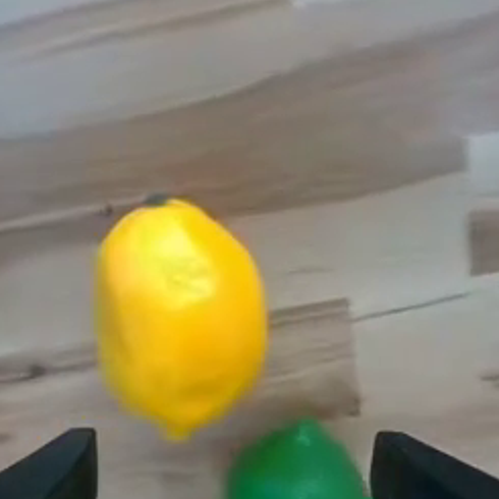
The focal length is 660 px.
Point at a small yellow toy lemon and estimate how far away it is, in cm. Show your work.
Position in the image: (180, 294)
Opposite edges: (181, 200), (181, 438)
Size in pixels = 438 - 200 = 238 px
Actual size ≈ 6.8 cm
Distance = focal length × actual size / size in pixels = 660 × 6.8 / 238 = 18.9 cm
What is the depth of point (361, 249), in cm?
21.1
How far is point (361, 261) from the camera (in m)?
0.21
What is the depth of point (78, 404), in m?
0.23
